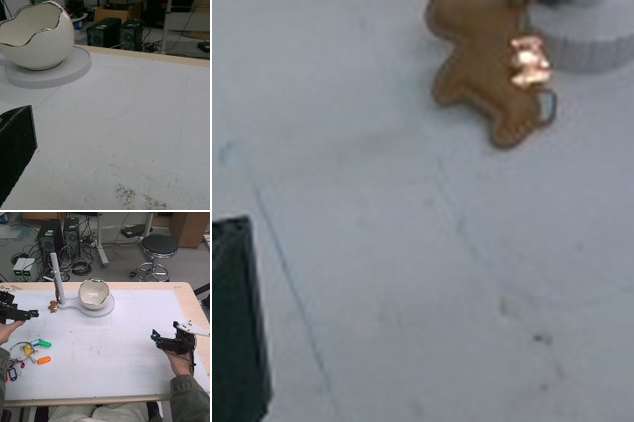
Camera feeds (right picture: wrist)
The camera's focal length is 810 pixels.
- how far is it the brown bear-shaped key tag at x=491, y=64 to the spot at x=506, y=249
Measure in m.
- About 0.065 m.
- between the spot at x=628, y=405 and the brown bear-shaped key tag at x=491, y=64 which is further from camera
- The brown bear-shaped key tag at x=491, y=64, I'd say.
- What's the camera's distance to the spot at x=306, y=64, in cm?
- I'd estimate 28.5 cm.
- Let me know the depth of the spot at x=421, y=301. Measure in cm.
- Roughly 24.2 cm from the viewpoint.
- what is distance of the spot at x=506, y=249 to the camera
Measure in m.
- Estimated at 0.249 m.
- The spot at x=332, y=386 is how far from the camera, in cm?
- Looks like 23.0 cm.
